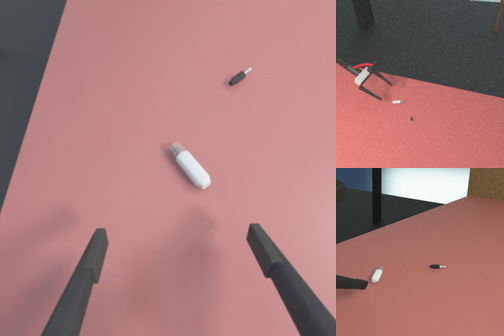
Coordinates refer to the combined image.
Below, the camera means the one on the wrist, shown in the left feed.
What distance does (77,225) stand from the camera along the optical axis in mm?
187

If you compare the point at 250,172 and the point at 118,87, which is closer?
the point at 250,172

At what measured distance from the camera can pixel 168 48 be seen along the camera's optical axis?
316mm

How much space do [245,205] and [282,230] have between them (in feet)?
0.105

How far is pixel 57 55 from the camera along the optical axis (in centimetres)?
35.7

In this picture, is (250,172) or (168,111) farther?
(168,111)

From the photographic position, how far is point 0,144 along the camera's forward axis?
140.3 centimetres

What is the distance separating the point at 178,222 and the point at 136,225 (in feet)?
0.122

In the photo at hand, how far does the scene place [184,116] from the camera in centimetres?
23.8

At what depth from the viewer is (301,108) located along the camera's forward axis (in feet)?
0.722

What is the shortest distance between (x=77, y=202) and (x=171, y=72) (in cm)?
21.0

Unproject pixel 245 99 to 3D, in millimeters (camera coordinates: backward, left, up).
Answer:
(-239, -89, 80)

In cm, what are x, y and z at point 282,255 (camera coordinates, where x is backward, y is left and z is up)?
(-11.6, -6.4, -4.9)

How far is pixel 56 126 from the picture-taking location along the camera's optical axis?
10.30 inches

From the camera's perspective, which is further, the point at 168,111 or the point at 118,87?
the point at 118,87

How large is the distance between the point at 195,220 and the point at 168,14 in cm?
38.3

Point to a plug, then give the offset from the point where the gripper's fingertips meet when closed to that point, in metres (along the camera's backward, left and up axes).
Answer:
[189, 166], offset (-0.050, -0.014, 0.047)

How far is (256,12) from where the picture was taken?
33.0 cm
